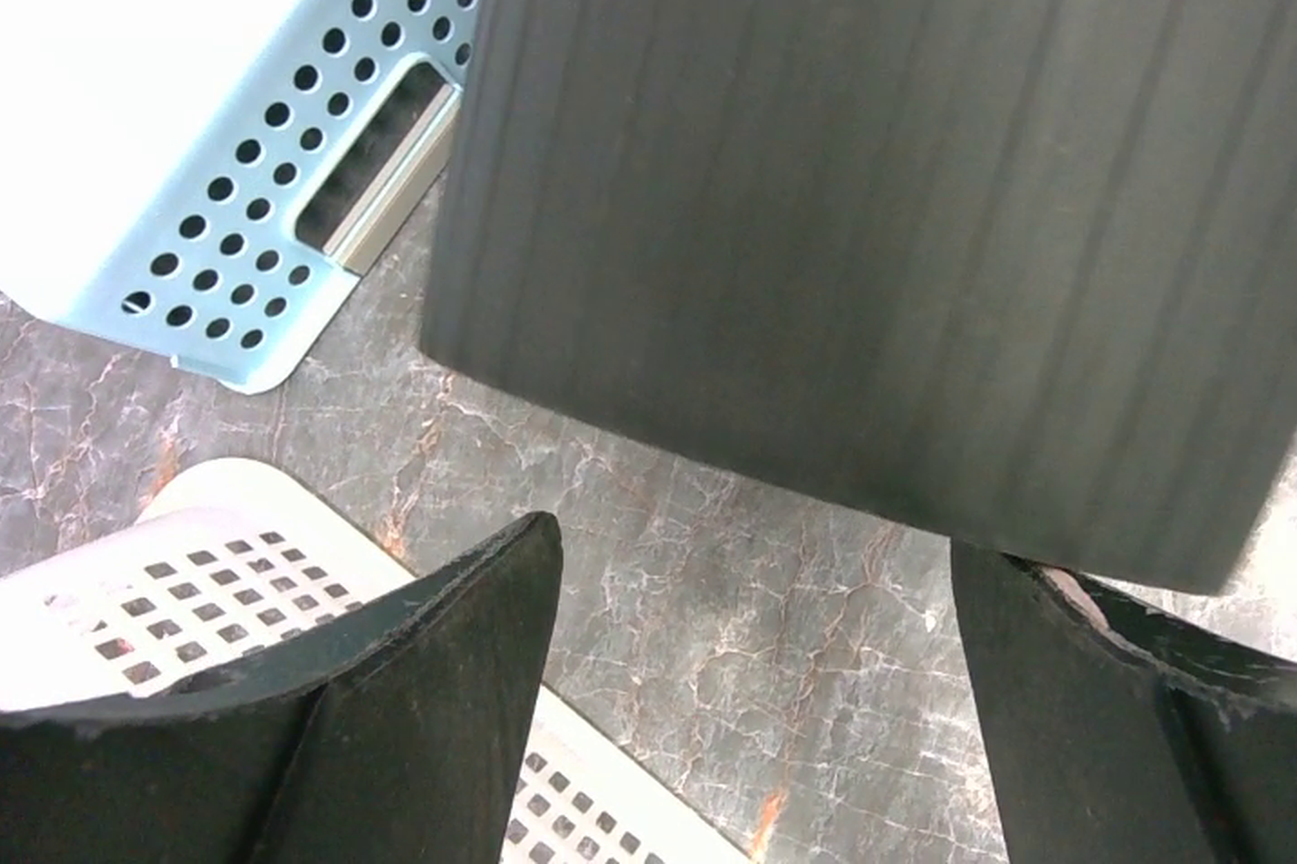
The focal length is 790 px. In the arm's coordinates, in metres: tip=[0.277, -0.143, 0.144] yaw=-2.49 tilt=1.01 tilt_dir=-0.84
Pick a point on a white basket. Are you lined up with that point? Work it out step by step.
White basket: pixel (240, 564)
Spot straight below the gripper: (803, 528)
Offset right in the picture ≈ -0.185 m
Offset up in the picture ≈ -0.011 m
Picture right, in the arm's axes = (cos(yaw), sin(yaw)) = (cos(-2.49), sin(-2.49)) = (-0.795, -0.606)
Picture up, in the arm's axes = (-sin(yaw), cos(yaw)) = (0.606, -0.795)
Move = offset right × picture right + offset up × picture up = -0.185 × (-0.795, -0.606) + (-0.011) × (0.606, -0.795) = (0.140, 0.121) m
Target = tip + move = (0.277, -0.143) + (0.140, 0.121) = (0.417, -0.022) m
Distance to move = √(0.140² + 0.121²) = 0.185 m
Lined up (within 0.02 m)? 0.185 ≥ 0.02, so no
